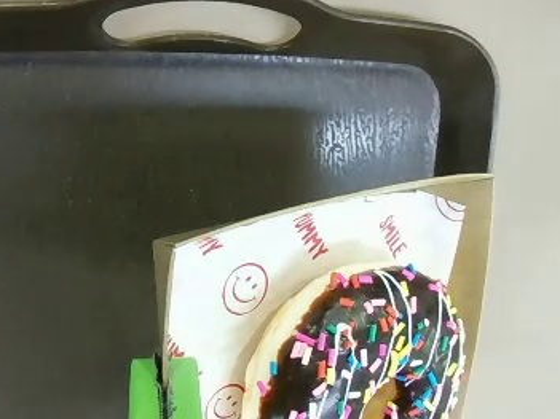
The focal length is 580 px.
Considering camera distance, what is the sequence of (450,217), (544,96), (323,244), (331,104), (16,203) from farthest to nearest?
(544,96) → (331,104) → (16,203) → (450,217) → (323,244)

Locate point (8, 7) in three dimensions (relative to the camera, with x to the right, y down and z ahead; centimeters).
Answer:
(-10.3, -8.0, 19.7)

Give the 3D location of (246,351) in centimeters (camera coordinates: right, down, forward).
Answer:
(-0.9, 4.1, 16.4)

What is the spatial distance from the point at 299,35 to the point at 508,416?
0.31m

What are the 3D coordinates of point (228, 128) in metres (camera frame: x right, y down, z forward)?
(-0.023, -0.037, 0.261)

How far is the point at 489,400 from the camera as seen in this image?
370mm

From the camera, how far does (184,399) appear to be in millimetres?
121

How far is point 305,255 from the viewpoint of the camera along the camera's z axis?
16.7 cm

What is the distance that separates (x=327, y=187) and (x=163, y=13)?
0.373ft

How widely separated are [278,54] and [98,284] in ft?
0.45

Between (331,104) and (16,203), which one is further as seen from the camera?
(331,104)

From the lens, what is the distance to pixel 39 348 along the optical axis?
26.4 cm

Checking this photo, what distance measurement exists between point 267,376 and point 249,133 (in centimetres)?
13.2

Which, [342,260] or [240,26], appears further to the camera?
[240,26]

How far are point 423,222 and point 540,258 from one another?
19.6 centimetres

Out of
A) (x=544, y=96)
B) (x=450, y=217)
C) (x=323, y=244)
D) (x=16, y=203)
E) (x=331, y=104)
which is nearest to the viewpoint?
(x=323, y=244)

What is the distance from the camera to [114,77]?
24.0cm

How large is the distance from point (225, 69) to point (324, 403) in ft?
0.50

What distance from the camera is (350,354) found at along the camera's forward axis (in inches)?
6.70

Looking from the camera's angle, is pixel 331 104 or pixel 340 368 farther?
pixel 331 104

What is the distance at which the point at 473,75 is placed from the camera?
270 mm

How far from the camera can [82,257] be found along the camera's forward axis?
25.8 cm

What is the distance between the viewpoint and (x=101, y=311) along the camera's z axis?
0.27 metres
